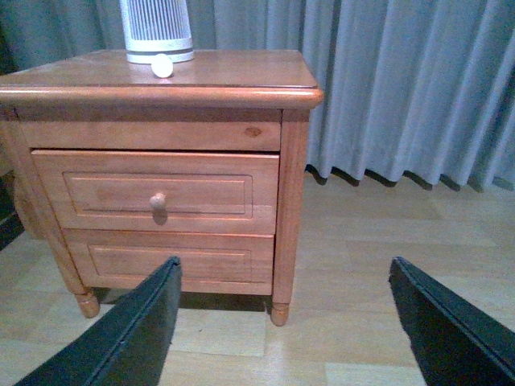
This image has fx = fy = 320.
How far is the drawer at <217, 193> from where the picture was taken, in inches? approximately 20.6 in
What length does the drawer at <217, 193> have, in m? approximately 0.389 m
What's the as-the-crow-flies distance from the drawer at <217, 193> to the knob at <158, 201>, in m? approximately 0.098 m
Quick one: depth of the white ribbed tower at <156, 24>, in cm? approximately 57.1 cm
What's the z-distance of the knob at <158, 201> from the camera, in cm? approximately 52.2 cm
